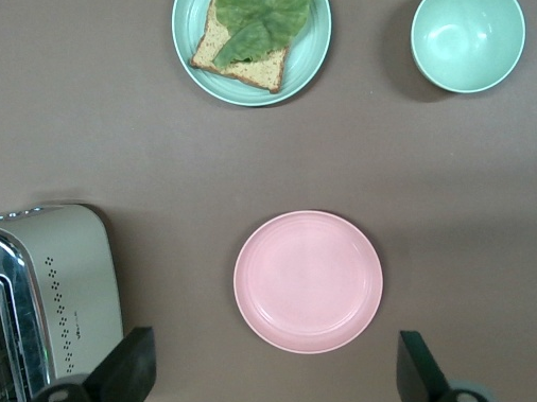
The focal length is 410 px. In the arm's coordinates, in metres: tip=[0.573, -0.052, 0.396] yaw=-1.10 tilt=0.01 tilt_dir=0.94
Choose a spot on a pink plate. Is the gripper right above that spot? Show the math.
Pink plate: pixel (307, 277)
Spot straight below the gripper: (296, 220)
Gap right in the picture ≈ 0.013 m
Gap up in the picture ≈ -0.081 m
Picture right, in the arm's axes = (cos(yaw), sin(yaw)) = (cos(-1.10), sin(-1.10)) = (0.454, -0.891)
Picture up, in the arm's axes = (-sin(yaw), cos(yaw)) = (0.891, 0.454)
Move = gap right · picture right + gap up · picture up = 0.013 · (0.454, -0.891) + (-0.081) · (0.891, 0.454) = (-0.066, -0.048) m
Goal = tip + move = (0.573, -0.052) + (-0.066, -0.048) = (0.507, -0.100) m
Distance to move = √((-0.066)² + (-0.048)²) = 0.082 m
Lined up (within 0.02 m)? 0.082 ≥ 0.02, so no
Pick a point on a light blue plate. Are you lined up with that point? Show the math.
Light blue plate: pixel (310, 45)
Spot straight below the gripper: (296, 220)
Gap right in the picture ≈ 0.024 m
Gap up in the picture ≈ 0.227 m
Picture right, in the arm's axes = (cos(yaw), sin(yaw)) = (cos(-1.10), sin(-1.10)) = (0.454, -0.891)
Picture up, in the arm's axes = (-sin(yaw), cos(yaw)) = (0.891, 0.454)
Move = gap right · picture right + gap up · picture up = 0.024 · (0.454, -0.891) + 0.227 · (0.891, 0.454) = (0.213, 0.082) m
Goal = tip + move = (0.573, -0.052) + (0.213, 0.082) = (0.786, 0.030) m
Distance to move = √(0.213² + 0.082²) = 0.228 m
Lined up (within 0.02 m)? 0.228 ≥ 0.02, so no
